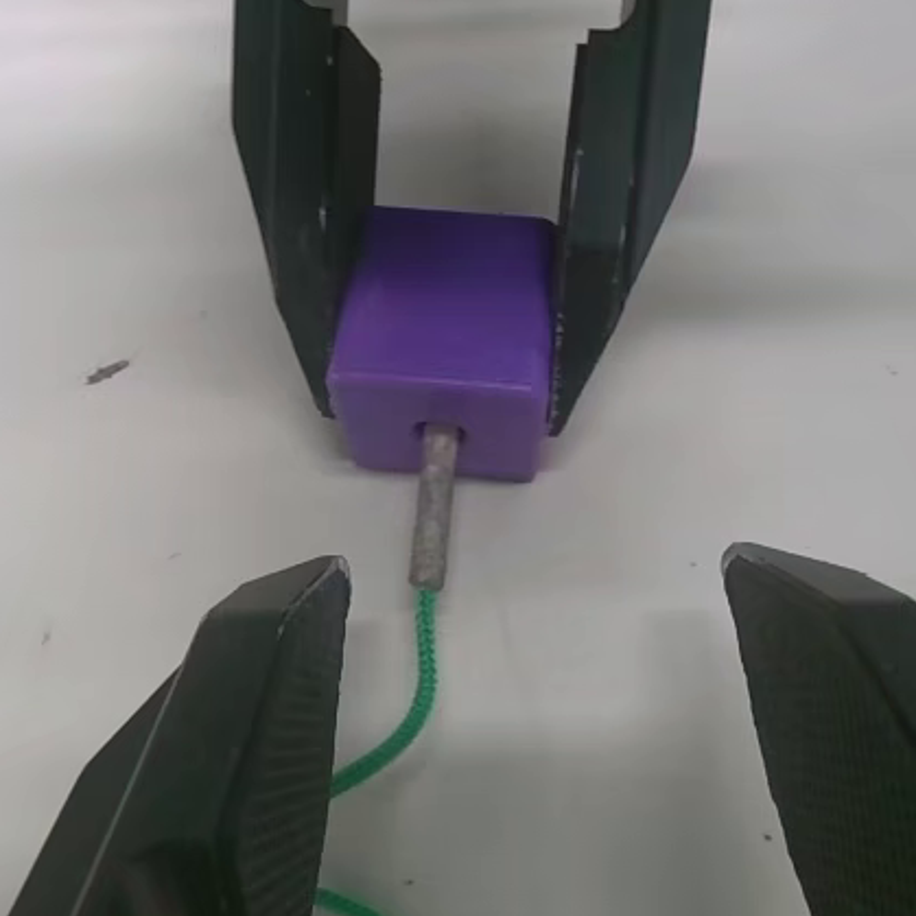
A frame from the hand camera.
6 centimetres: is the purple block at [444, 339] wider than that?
nope
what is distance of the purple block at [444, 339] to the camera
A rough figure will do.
11 centimetres, roughly.
